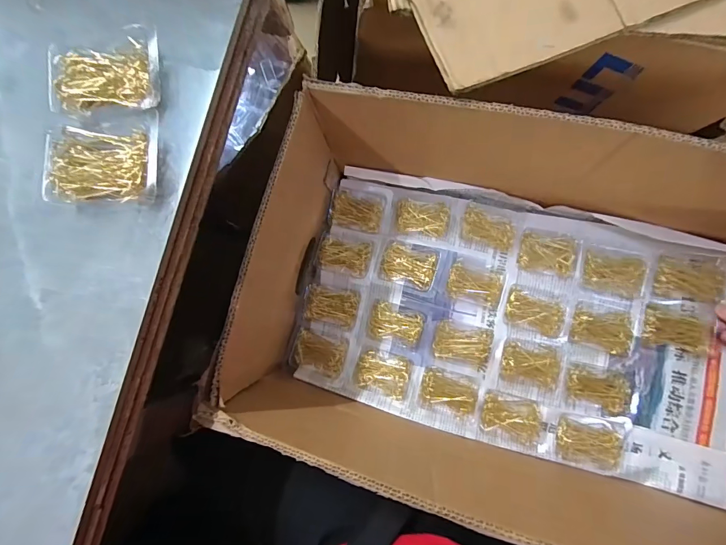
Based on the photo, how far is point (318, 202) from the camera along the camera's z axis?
510mm

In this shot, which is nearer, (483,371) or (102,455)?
(102,455)

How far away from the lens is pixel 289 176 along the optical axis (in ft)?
1.212

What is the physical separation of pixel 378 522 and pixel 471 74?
413 millimetres

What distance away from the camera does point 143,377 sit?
11.15 inches

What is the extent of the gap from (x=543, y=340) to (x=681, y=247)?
0.681ft

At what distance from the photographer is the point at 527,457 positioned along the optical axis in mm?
483

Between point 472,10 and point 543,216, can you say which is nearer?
point 472,10

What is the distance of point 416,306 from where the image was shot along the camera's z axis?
1.707 ft

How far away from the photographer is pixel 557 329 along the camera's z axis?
489 millimetres

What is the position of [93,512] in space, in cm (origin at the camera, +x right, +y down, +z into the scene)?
(-19.6, 17.4, 27.0)

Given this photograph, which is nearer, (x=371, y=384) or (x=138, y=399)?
(x=138, y=399)

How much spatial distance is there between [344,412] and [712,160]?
17.20 inches

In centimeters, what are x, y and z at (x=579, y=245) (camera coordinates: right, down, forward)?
(28.6, -3.6, 49.2)

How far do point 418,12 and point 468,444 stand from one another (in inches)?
18.56

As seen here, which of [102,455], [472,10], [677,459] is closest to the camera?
[102,455]

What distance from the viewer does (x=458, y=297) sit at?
1.724 ft

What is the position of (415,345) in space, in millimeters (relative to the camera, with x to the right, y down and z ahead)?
(71, 98, 502)

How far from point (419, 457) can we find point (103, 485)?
27.6 centimetres

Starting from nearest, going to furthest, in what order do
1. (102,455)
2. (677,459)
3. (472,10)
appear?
1. (102,455)
2. (472,10)
3. (677,459)

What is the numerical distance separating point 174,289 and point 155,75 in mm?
163

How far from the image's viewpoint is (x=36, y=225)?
11.46 inches

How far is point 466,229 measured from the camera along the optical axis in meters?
0.509
